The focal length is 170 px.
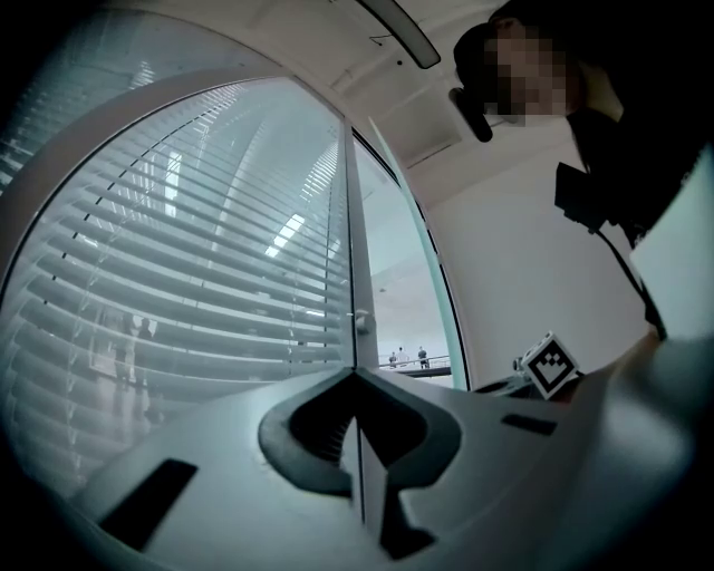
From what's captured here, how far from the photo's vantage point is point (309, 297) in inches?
8.25

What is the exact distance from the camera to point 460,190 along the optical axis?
1.452m

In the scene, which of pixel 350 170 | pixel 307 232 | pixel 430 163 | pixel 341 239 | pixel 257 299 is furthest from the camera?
pixel 430 163

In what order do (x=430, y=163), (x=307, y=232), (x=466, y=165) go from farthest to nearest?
(x=430, y=163), (x=466, y=165), (x=307, y=232)

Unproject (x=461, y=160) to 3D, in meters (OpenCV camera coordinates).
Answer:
(1.236, -1.499, 1.538)

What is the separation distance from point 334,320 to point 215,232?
17.7 centimetres

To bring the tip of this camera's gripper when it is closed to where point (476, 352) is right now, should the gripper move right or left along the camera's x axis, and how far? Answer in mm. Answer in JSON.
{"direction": "right", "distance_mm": 826}

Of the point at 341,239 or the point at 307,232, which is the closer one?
the point at 307,232

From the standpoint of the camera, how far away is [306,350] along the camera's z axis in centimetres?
18.0

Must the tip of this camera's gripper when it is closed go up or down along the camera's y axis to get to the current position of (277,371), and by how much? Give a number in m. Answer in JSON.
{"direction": "down", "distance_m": 0.034}

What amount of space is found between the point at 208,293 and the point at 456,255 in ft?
4.989

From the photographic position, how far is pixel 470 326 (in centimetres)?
107.0

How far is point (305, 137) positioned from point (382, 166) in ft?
2.882

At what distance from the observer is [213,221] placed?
143 mm

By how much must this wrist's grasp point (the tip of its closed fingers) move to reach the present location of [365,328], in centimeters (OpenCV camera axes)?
(0.4, 0.9, 12.9)

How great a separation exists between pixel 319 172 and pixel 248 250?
0.880ft

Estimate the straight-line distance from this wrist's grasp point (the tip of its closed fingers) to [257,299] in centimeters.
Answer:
13.0

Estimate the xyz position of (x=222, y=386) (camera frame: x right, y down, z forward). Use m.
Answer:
(-0.119, 0.089, 0.111)

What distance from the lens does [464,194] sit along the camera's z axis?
1330 mm

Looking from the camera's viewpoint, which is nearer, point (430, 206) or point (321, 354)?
point (321, 354)

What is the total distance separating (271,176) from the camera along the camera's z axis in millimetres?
227

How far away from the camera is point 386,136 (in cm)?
181.6

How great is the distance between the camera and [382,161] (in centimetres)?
103.9

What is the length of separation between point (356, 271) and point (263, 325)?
172 millimetres

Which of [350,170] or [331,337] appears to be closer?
[331,337]

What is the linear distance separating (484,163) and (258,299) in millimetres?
2308

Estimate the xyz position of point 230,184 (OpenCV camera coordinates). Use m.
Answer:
(-0.164, -0.131, 0.168)
